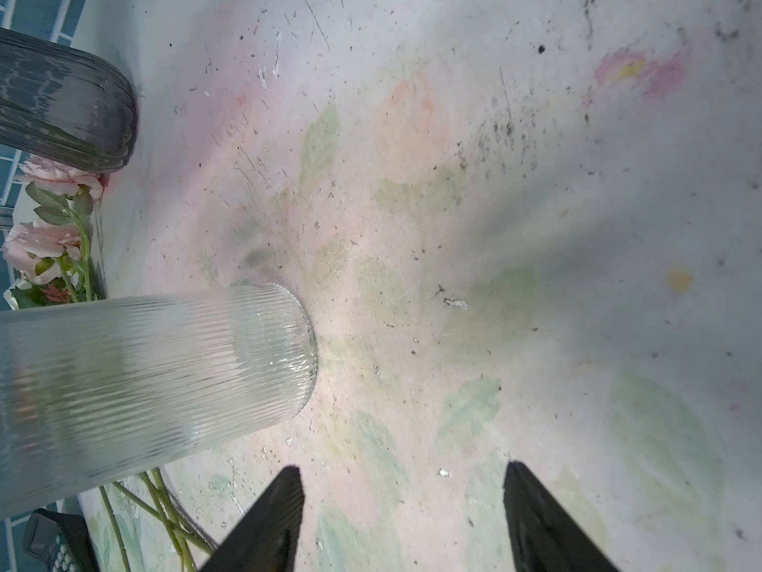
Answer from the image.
horizontal and vertical fingertip correction for the dark vase (metres; count right and down as positive):
[-0.319, -0.101]
